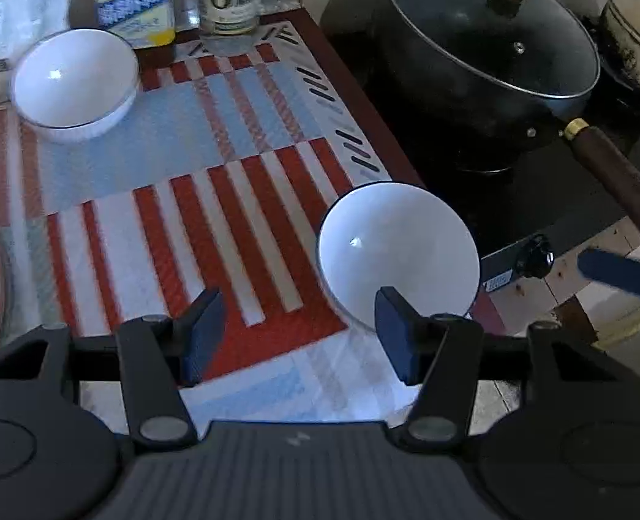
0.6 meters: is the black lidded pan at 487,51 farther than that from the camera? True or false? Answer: false
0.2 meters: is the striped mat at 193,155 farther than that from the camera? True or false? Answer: true
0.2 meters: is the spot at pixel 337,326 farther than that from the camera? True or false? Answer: true
